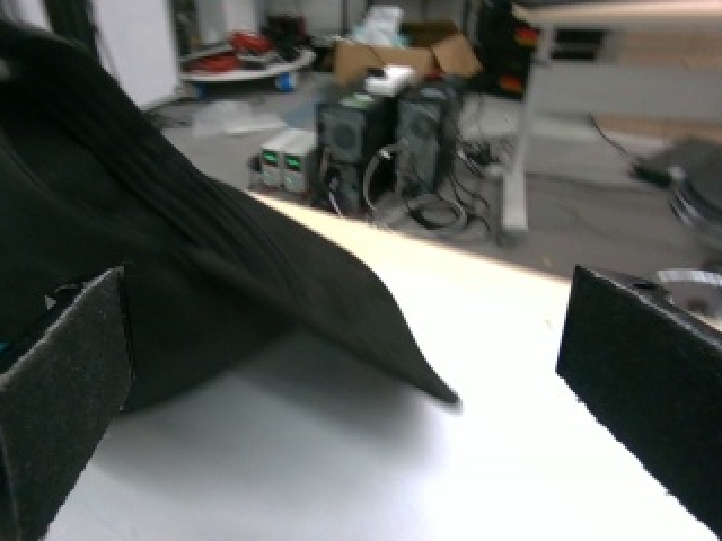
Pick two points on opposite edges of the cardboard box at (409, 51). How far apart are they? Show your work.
Physical span ≈ 68.9 cm
Edge pixels: (335, 56), (470, 47)
Span in the image = √((470 - 335)² + (56 - 47)²) = 135 px
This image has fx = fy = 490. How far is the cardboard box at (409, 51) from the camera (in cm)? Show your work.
Depth = focal length × physical span / span in the image = 490 × 68.9 / 135 = 250.1 cm
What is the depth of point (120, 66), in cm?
230.5
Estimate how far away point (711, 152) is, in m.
1.86
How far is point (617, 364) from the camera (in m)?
0.08
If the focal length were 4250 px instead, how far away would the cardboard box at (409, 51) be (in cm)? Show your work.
Depth = focal length × physical span / span in the image = 4250 × 68.9 / 135 = 2169.1 cm
